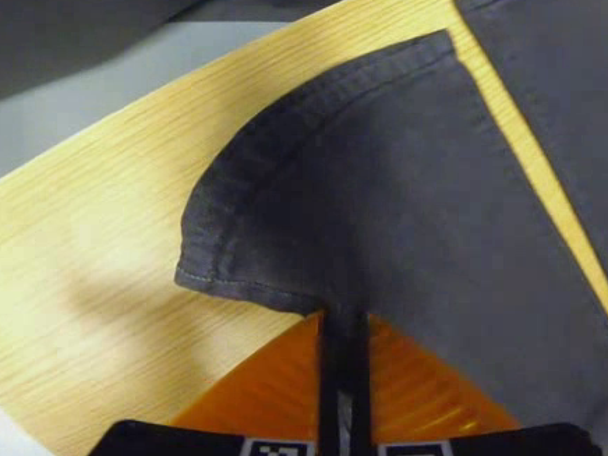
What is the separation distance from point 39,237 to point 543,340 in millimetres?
258

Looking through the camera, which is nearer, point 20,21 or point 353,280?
point 353,280

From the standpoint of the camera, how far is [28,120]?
0.77 m

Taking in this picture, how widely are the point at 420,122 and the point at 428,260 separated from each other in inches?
2.98

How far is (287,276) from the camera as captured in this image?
184 mm

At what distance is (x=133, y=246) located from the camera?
17.1 centimetres

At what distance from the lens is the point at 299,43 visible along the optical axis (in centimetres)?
18.7

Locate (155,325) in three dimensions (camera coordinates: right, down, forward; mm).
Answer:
(-61, 48, 174)

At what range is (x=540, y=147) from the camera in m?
0.23

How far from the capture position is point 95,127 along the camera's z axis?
165 millimetres

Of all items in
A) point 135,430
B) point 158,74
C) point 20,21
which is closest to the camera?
point 135,430

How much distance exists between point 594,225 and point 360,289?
6.48 inches

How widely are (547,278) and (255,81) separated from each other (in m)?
0.20

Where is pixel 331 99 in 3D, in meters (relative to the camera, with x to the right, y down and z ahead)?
(0.012, -0.064, 0.189)

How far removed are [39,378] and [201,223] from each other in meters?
0.11

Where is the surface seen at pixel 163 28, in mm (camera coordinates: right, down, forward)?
(-310, -461, 824)

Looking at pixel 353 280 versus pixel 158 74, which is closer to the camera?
pixel 353 280

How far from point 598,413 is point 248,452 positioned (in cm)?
28.1

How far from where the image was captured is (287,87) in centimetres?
18.6

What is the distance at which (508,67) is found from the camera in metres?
0.22

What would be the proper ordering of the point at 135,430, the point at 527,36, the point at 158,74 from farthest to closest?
the point at 158,74, the point at 527,36, the point at 135,430

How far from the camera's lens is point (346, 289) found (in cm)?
19.2

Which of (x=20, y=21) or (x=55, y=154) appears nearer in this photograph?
(x=55, y=154)
